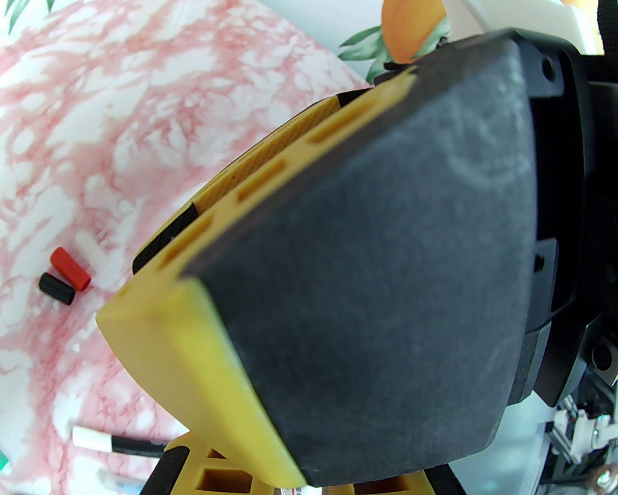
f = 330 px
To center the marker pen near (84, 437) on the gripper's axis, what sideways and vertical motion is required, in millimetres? Go 149 millimetres left and 111 millimetres down.
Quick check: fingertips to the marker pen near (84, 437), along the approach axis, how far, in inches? Around 1.1 inches forward.
